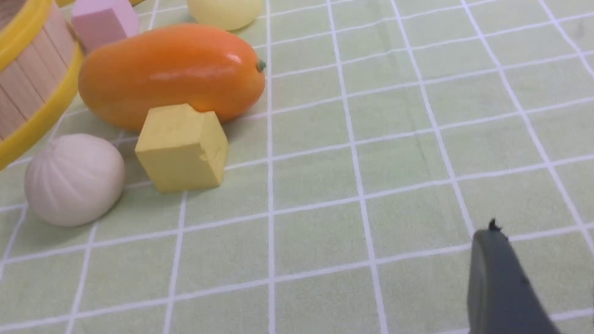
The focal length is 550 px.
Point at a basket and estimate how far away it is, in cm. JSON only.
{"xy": [6, 49], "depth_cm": 34.8}
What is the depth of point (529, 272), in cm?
25.1
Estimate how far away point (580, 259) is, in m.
0.25
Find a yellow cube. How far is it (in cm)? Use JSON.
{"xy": [183, 141], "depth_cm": 30.1}
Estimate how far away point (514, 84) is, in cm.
33.7
